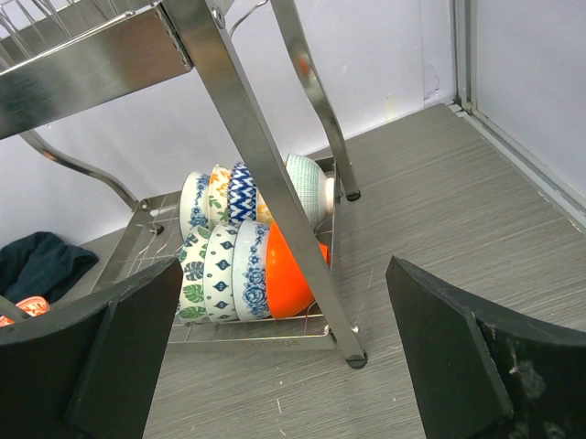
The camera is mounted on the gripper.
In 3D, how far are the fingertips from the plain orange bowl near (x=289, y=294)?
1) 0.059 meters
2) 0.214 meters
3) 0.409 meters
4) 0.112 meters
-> 2)
